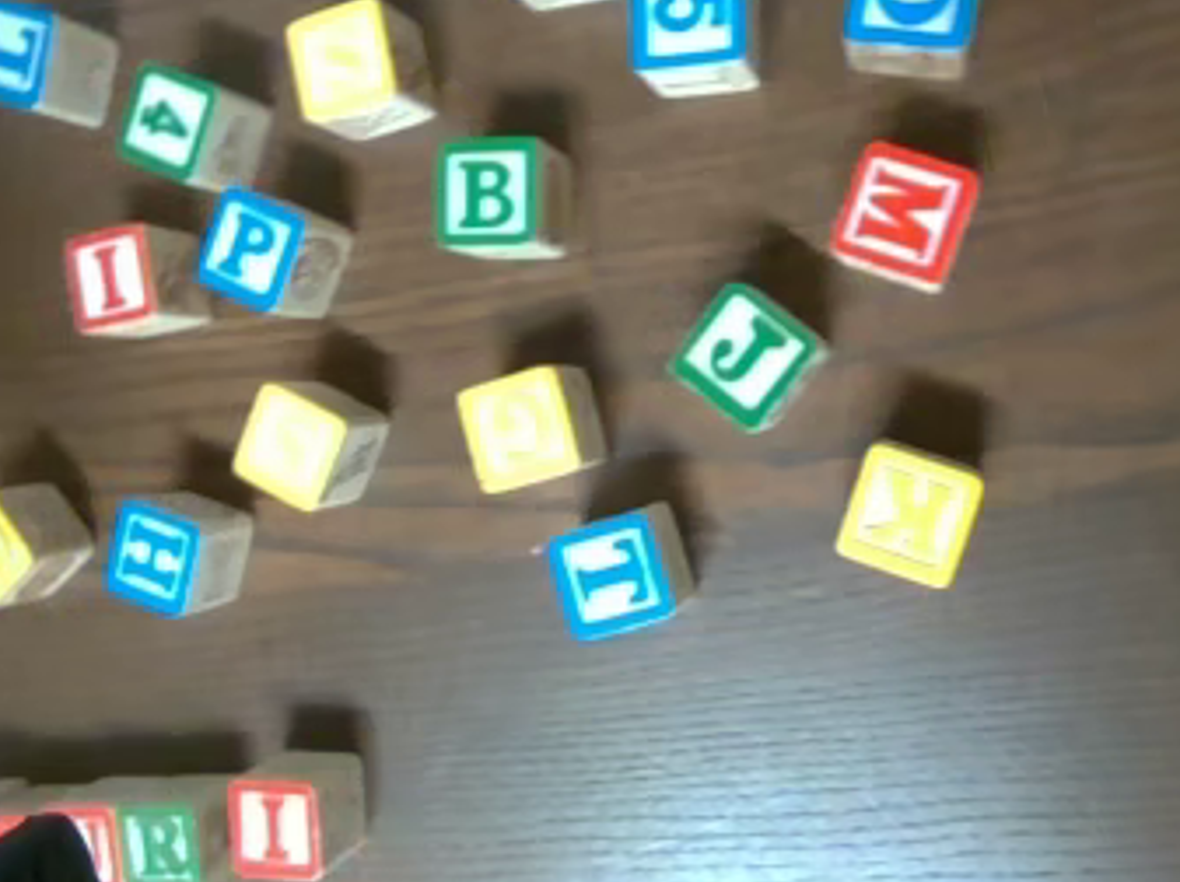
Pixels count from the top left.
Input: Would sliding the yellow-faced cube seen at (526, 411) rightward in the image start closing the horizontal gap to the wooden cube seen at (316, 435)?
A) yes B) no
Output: B) no
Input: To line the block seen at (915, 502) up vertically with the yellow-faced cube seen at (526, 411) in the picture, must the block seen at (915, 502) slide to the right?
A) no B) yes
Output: A) no
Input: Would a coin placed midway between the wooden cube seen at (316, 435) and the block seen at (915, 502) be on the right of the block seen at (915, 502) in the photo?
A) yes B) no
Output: B) no
